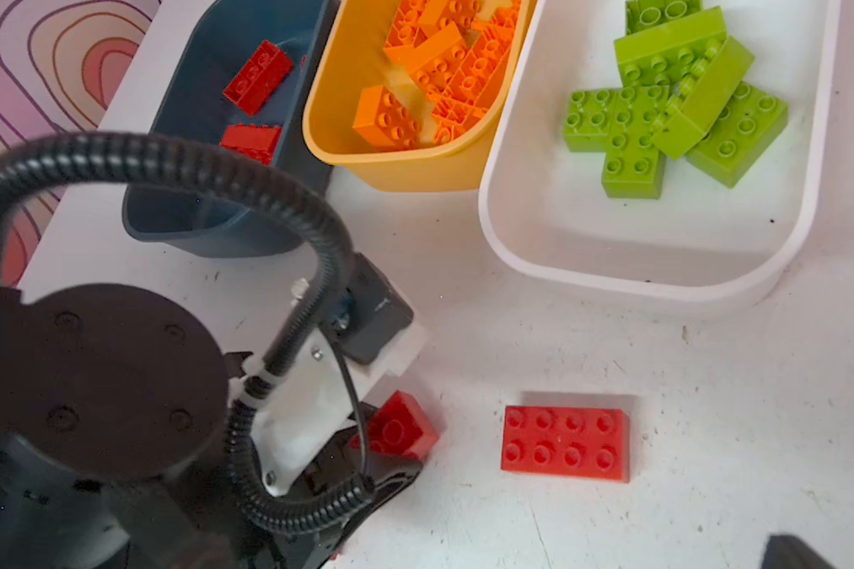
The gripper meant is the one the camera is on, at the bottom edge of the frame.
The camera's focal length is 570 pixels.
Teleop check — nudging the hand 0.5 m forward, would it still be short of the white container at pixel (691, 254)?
no
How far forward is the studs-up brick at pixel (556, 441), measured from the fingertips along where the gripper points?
In the gripper's forward direction, the gap from the tips to the studs-up brick at pixel (556, 441) measures 0.155 m.
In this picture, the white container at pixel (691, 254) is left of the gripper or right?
The side of the gripper that the white container at pixel (691, 254) is on is the right.
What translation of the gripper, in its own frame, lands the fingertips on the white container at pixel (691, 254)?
Using the gripper's own axes, the move from the fingertips to the white container at pixel (691, 254) is 0.117 m to the right, 0.061 m down and 0.218 m forward.
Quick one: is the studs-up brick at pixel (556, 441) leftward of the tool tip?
no
